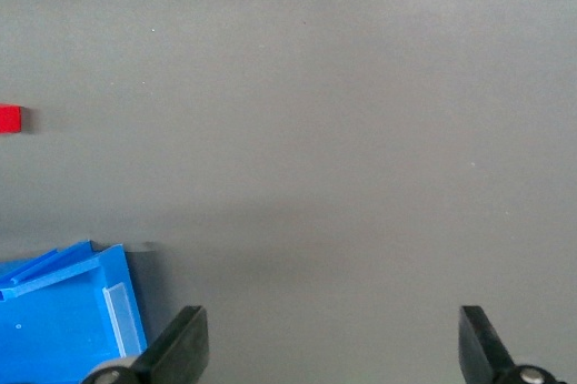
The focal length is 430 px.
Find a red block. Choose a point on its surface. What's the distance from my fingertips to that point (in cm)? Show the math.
Where the fingertips would meet: pixel (324, 326), depth ≈ 16.4 cm
Red block: pixel (8, 115), depth ≈ 56.6 cm
Ahead = object depth - fingertip depth = 56.6 - 16.4 = 40.2 cm
Right of the fingertips ≈ -44.7 cm
Down from the fingertips ≈ -13.2 cm
Total distance = √(ahead² + right² + down²) = √(40.2² + (-44.7)² + (-13.2)²) = 61.5 cm
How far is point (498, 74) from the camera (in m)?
0.556
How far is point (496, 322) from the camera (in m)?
0.631
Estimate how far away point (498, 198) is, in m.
0.591
